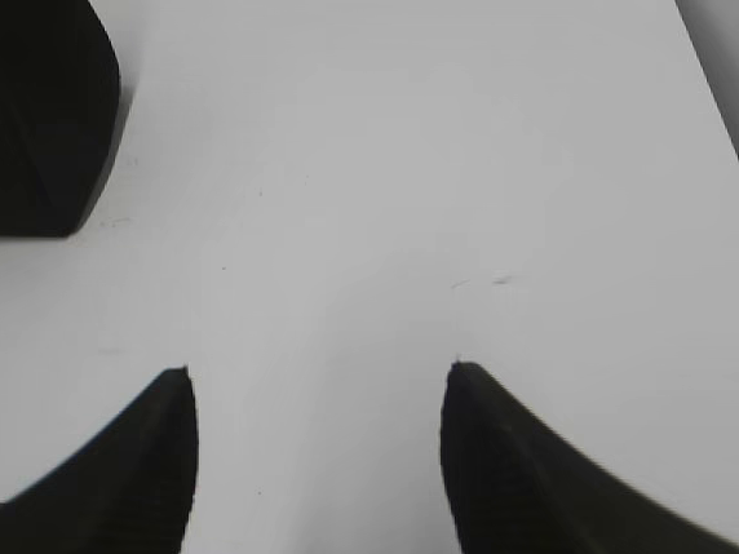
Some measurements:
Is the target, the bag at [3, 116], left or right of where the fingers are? left
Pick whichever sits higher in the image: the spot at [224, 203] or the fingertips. the spot at [224, 203]
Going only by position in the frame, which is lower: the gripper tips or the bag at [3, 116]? the gripper tips
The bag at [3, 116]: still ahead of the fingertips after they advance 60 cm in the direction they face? no
